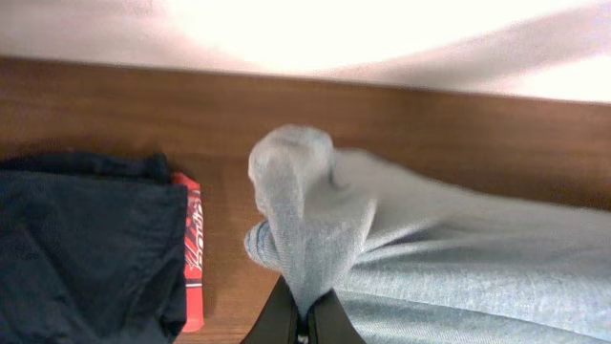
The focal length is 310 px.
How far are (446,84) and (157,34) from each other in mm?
475

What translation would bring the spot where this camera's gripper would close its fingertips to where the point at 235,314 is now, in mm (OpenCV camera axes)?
(-95, 158, 321)

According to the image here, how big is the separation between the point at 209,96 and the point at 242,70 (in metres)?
0.071

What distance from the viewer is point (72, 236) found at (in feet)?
1.153

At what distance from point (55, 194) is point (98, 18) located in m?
0.243

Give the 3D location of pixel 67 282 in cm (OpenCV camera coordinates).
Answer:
(-25.8, 11.8, 33.1)

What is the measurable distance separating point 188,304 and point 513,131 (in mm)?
584

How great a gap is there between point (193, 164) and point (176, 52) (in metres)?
0.179

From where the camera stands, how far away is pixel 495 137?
1.756ft

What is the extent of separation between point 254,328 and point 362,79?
526mm

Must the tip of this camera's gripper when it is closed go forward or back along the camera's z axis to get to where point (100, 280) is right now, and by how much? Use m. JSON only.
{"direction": "forward", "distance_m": 0.244}

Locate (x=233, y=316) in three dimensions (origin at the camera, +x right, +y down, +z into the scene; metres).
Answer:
(-0.099, 0.194, 0.416)

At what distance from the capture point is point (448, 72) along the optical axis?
50.7cm

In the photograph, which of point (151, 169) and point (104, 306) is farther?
point (151, 169)

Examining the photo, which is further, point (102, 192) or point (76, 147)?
point (76, 147)

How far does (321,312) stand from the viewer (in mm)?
65

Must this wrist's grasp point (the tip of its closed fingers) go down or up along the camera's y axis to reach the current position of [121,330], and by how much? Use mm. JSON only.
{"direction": "down", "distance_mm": 131}

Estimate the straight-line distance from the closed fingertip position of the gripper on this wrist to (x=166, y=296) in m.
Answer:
0.310

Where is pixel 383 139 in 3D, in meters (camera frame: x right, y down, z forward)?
(0.127, -0.054, 0.515)

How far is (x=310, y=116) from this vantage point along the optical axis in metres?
0.516

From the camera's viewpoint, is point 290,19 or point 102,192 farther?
point 290,19

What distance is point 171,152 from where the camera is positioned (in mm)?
477

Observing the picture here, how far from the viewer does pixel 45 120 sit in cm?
47.3

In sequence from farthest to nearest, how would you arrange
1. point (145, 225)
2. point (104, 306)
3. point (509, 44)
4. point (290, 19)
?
1. point (509, 44)
2. point (290, 19)
3. point (145, 225)
4. point (104, 306)

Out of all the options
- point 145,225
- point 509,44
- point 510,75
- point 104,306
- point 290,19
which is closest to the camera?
point 104,306

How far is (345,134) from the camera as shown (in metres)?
0.512

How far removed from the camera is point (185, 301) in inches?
14.38
